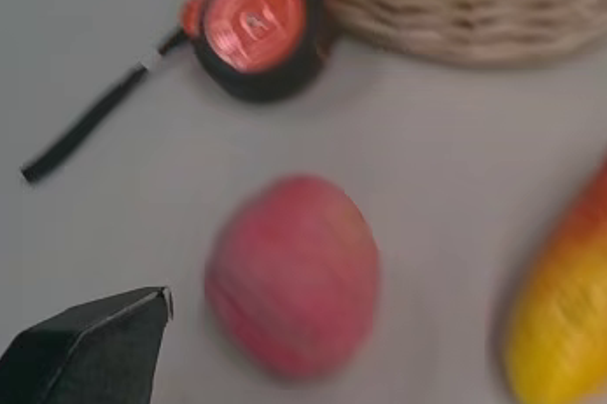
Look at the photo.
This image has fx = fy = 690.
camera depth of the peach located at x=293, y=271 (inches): 8.6
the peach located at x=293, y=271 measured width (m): 0.059
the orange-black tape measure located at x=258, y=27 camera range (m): 0.289
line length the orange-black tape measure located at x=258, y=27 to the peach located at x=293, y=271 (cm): 12.4
